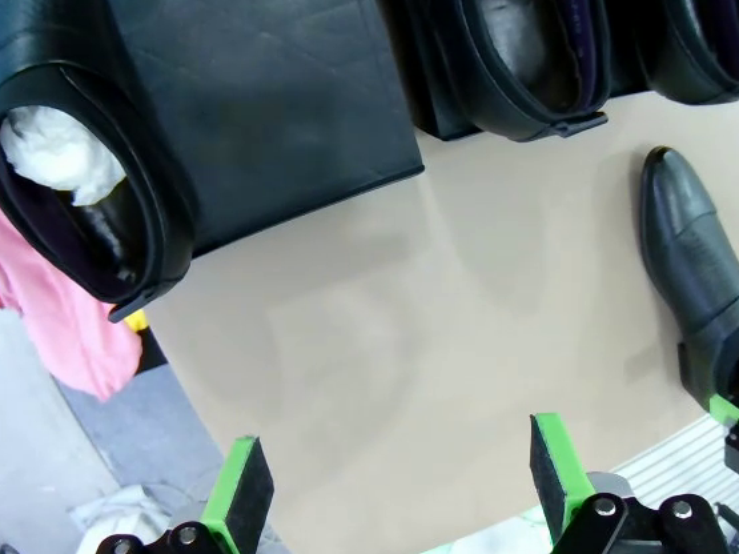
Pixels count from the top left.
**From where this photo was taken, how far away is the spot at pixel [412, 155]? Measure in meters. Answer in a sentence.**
The distance between the lens and the spot at pixel [412, 155] is 0.286 meters.

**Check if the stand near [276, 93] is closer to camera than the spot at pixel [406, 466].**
yes

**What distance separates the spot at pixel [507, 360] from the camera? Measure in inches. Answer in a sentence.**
The camera is separated from the spot at pixel [507, 360] by 15.6 inches.

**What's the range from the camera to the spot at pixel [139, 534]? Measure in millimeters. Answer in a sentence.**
From where the picture was taken, the spot at pixel [139, 534] is about 1356 millimeters away.

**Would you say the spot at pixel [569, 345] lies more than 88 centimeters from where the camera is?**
no

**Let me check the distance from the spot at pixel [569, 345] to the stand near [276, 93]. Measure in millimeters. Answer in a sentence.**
The actual distance between the spot at pixel [569, 345] and the stand near [276, 93] is close to 316 millimeters.

